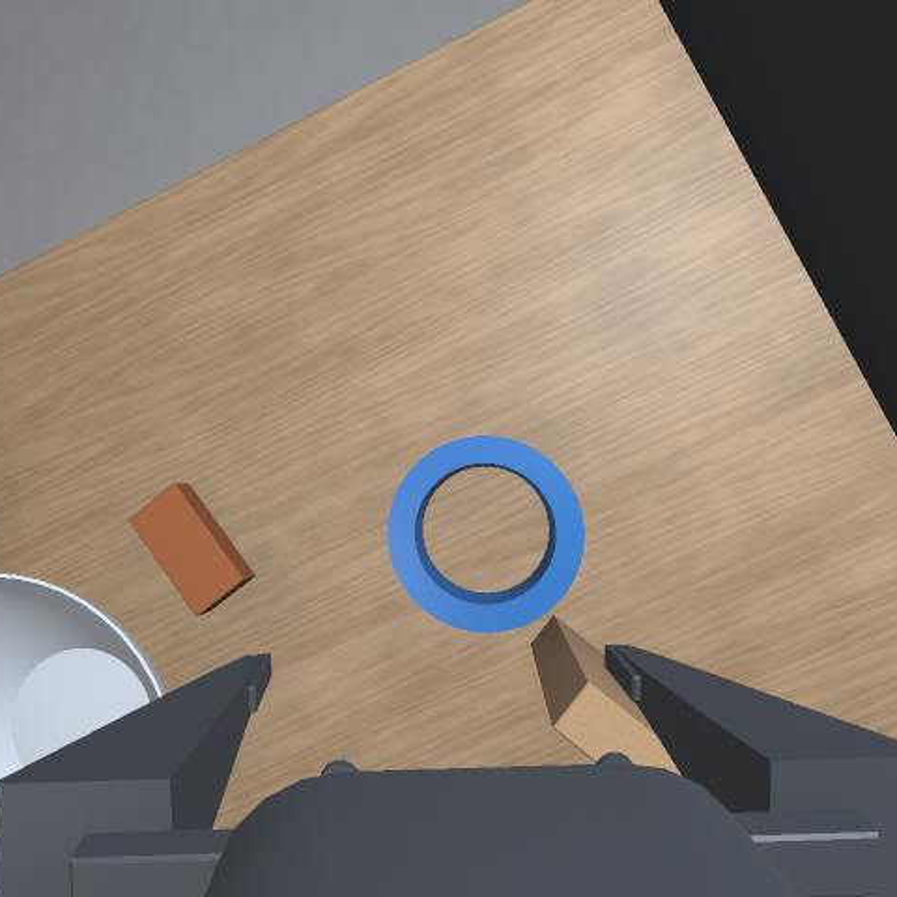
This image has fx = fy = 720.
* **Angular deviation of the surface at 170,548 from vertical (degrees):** 90
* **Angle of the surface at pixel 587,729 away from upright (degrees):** 90
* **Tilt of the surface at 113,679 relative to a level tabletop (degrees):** 0
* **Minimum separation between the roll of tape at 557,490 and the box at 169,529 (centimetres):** 9.3
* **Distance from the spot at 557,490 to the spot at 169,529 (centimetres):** 23.1
